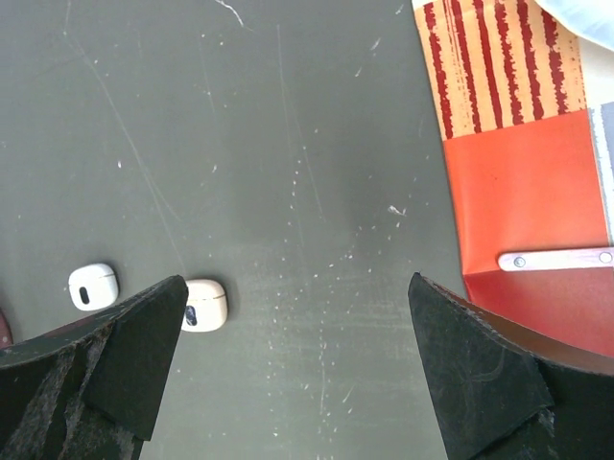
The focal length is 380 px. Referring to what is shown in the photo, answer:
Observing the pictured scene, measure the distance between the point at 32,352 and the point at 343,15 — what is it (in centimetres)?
29.0

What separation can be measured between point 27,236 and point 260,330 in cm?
31.5

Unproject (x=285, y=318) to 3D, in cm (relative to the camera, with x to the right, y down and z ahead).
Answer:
(-1.8, 7.2, 31.7)

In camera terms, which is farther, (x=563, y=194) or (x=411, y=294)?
(x=563, y=194)

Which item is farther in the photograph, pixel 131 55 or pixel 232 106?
pixel 131 55

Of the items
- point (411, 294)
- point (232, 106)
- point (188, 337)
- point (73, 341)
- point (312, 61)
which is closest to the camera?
point (73, 341)

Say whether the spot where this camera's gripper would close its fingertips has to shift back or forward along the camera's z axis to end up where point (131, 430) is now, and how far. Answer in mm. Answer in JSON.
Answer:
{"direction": "back", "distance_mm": 47}

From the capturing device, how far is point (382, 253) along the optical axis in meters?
0.283

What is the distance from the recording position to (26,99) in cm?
41.6

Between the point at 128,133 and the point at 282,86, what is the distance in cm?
16.9

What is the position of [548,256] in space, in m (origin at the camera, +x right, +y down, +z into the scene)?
(0.153, 0.015, 0.236)

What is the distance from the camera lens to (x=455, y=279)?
26.5cm

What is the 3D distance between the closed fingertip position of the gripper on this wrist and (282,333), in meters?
0.182

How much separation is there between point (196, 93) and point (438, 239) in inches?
9.49

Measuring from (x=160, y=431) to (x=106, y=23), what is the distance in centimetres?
41.2

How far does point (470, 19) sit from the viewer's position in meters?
0.243

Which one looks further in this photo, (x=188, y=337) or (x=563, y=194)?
(x=188, y=337)

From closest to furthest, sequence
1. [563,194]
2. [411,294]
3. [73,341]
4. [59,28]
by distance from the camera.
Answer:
[73,341] → [411,294] → [563,194] → [59,28]

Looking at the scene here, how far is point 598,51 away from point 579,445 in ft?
0.813

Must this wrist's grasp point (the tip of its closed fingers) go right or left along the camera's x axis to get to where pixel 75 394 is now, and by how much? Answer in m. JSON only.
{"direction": "left", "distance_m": 0.044}

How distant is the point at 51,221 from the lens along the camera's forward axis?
0.416 meters

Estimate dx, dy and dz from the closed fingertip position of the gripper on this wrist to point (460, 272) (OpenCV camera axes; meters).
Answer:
(0.112, 0.008, 0.114)

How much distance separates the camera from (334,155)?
291 millimetres

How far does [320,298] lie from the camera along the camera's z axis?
0.304 metres

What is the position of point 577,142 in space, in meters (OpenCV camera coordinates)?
(0.167, -0.056, 0.229)

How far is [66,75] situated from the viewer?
391mm

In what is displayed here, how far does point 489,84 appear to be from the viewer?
0.242 meters
